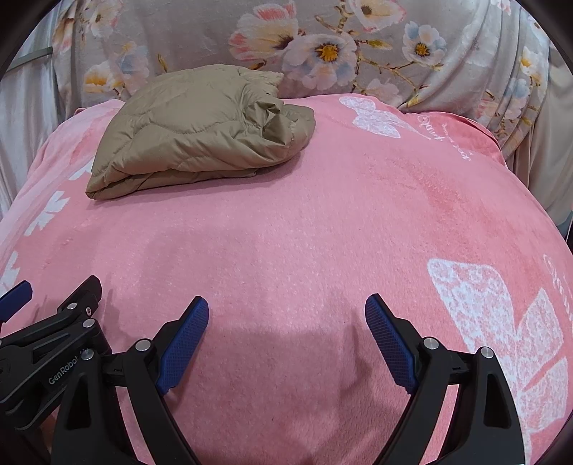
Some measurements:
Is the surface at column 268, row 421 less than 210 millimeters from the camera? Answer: Yes.
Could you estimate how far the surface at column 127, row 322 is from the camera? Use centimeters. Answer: The camera is 12.1 centimeters from the surface at column 127, row 322.
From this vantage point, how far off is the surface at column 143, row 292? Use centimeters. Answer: The camera is 13.9 centimeters from the surface at column 143, row 292.
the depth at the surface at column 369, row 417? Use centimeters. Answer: 8.7 centimeters.
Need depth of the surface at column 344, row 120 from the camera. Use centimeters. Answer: Close to 36.6 centimeters.
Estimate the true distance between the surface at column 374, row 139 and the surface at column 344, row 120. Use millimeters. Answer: Best guess: 97 millimeters.
